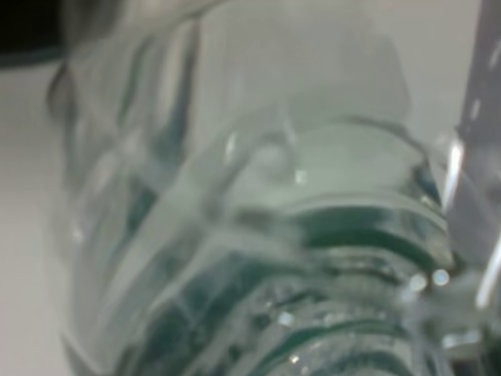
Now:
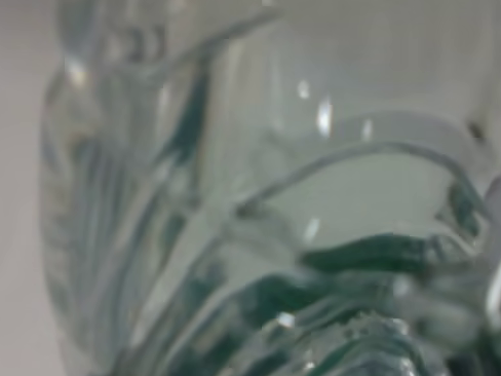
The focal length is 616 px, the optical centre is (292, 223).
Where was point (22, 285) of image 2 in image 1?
out of view
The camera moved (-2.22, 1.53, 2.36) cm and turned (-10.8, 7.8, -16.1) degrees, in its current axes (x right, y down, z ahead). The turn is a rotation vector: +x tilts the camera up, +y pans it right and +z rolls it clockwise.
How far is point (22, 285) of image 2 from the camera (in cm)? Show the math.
Match in image 1: out of view, so can't triangulate
Depth by eye ≈ 21.5 cm
